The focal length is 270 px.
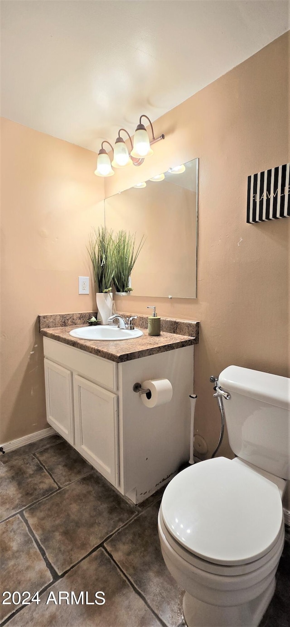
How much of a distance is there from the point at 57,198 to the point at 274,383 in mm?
1740

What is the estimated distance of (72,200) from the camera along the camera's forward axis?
6.35 ft

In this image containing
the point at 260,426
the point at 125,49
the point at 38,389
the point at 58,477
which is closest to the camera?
the point at 260,426

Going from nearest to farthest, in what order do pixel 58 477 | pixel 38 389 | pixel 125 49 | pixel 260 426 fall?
1. pixel 260 426
2. pixel 125 49
3. pixel 58 477
4. pixel 38 389

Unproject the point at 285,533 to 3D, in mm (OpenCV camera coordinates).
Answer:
(617, 964, 1179)

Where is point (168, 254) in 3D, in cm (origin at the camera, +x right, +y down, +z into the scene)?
(14, -37, 166)

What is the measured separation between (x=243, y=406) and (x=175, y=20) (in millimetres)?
1545

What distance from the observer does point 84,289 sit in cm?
205

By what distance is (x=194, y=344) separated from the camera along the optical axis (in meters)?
1.51

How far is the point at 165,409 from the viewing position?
4.53 ft

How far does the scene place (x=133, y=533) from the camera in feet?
3.84

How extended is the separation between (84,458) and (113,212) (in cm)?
170

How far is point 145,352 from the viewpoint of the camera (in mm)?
1207

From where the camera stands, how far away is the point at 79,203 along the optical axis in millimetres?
1975

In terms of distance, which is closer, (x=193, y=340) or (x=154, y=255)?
(x=193, y=340)

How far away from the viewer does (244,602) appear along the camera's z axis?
69 centimetres

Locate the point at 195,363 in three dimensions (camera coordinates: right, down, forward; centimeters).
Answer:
(29, 29, 153)

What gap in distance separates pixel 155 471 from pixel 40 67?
2051 millimetres

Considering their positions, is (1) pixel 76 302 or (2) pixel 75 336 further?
(1) pixel 76 302

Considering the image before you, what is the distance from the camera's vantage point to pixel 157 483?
4.56 feet

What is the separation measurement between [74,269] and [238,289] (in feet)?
3.95

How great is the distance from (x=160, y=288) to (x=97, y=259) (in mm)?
607
